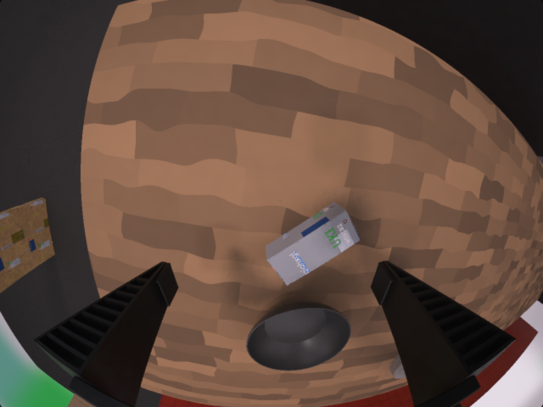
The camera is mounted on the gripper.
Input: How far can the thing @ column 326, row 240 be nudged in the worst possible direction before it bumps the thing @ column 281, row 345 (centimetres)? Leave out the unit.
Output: 2.0
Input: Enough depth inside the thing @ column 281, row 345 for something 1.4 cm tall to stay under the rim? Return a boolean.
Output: true
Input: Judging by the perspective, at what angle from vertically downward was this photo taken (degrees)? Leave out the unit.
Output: 14
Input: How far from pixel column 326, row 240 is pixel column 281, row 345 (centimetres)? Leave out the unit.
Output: 13.1
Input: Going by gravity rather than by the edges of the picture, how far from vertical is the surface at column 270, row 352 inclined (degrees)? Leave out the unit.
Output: 35
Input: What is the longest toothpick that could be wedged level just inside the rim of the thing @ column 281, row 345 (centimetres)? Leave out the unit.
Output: 9.0
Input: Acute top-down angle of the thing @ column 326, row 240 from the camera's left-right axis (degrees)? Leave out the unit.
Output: 33
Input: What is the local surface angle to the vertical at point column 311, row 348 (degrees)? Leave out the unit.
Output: 37
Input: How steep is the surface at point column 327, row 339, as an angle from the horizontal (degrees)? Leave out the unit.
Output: 53
